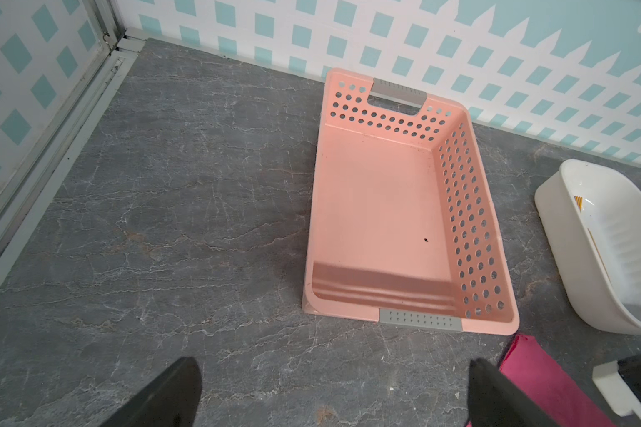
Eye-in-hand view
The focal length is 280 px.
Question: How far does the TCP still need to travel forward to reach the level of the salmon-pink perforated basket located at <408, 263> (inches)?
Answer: Roughly 9.2in ahead of the tips.

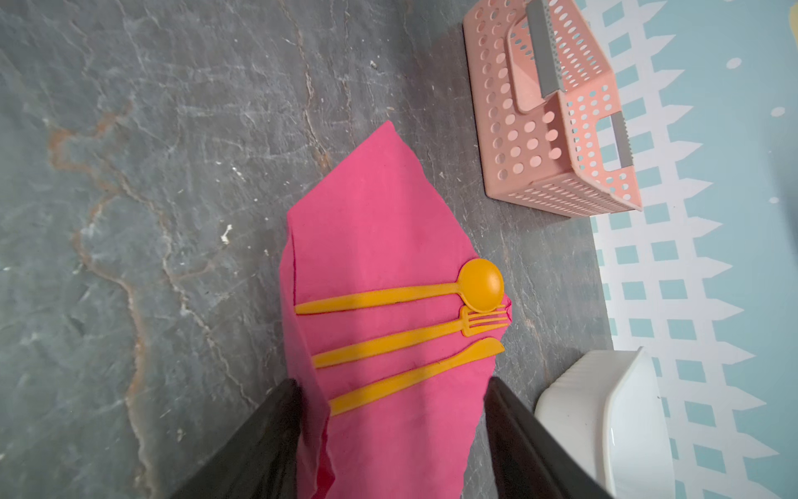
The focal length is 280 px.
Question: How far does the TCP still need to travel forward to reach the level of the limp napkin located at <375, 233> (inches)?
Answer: Roughly 3.9in ahead of the tips.

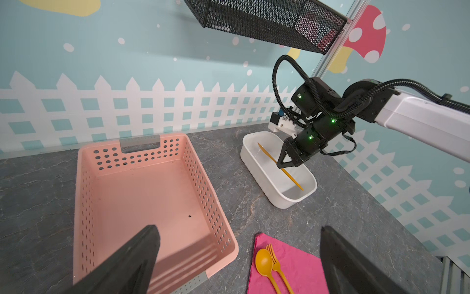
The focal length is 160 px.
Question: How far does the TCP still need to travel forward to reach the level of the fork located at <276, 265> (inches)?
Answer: Roughly 5.6in ahead of the tips.

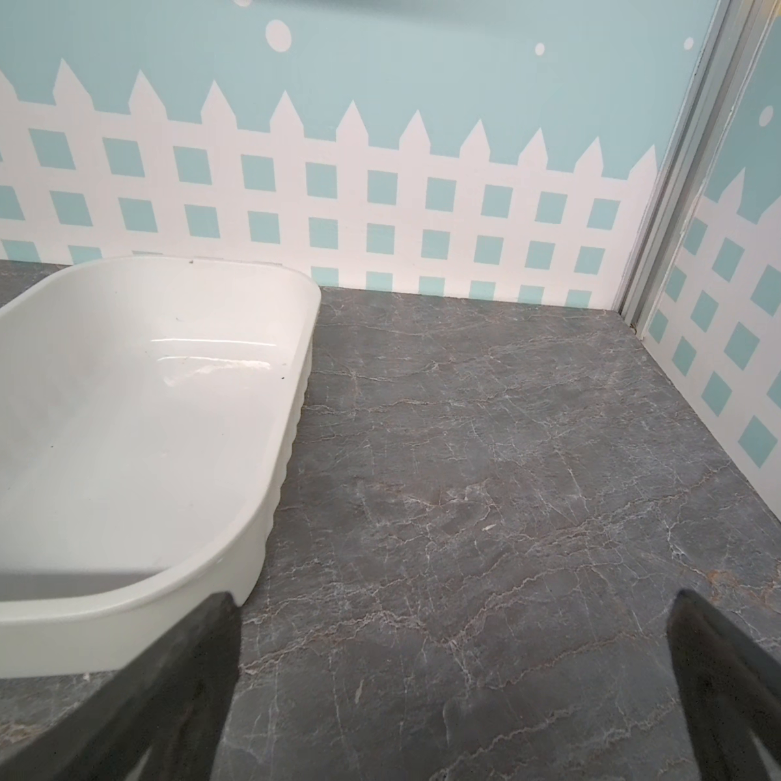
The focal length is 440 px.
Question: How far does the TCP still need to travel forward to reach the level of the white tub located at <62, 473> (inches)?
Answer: Roughly 5.1in ahead of the tips.

